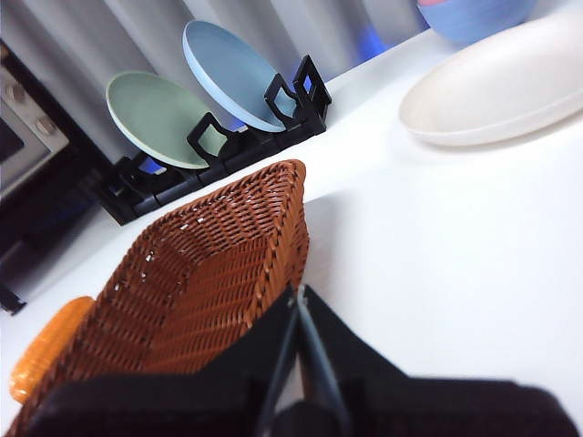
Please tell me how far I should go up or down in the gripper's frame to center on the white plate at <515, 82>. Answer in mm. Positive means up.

50

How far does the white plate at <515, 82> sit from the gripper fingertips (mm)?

377

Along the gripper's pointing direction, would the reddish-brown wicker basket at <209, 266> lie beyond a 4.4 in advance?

yep

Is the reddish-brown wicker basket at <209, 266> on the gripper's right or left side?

left

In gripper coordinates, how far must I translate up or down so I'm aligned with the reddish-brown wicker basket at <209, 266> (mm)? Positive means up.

-123

